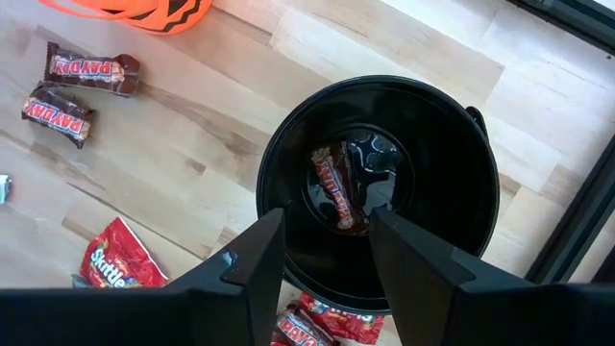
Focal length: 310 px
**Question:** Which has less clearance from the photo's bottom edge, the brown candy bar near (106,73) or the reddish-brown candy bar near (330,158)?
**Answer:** the reddish-brown candy bar

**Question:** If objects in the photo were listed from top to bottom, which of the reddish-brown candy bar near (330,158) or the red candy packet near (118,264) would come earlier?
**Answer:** the reddish-brown candy bar

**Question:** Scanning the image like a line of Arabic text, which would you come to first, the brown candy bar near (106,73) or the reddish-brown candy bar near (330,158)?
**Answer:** the reddish-brown candy bar

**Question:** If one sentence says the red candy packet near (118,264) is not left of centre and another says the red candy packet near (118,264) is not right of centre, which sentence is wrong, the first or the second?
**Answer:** the first

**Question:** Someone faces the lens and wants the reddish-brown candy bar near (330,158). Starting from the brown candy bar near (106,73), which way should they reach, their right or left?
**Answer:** left

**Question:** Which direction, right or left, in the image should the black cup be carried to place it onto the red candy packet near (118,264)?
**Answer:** left

